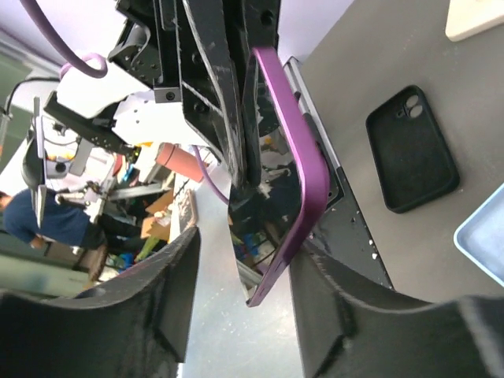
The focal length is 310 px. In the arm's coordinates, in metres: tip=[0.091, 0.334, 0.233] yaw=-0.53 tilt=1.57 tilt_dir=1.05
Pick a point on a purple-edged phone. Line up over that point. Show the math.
Purple-edged phone: pixel (273, 216)
Spot straight below the gripper: (246, 234)
Offset right in the image ≈ 0.030 m
Offset up in the image ≈ -0.010 m, after correcting for the viewing angle (in raw pixels, the point is above the landing spot)
Image right, in the arm's axes = (cos(yaw), sin(yaw)) = (cos(-0.53), sin(-0.53)) = (0.863, -0.506)
Image up, in the arm's axes = (-sin(yaw), cos(yaw)) = (0.506, 0.863)
Move = offset right * image right + offset up * image up = 0.030 * (0.863, -0.506) + (-0.010) * (0.506, 0.863) = (0.021, -0.024) m
New position = tip + move = (0.091, 0.334) + (0.021, -0.024) = (0.112, 0.310) m
Distance to move = sqrt(0.021^2 + (-0.024)^2) = 0.032 m
Already lined up (within 0.02 m)? 0.032 >= 0.02, so no
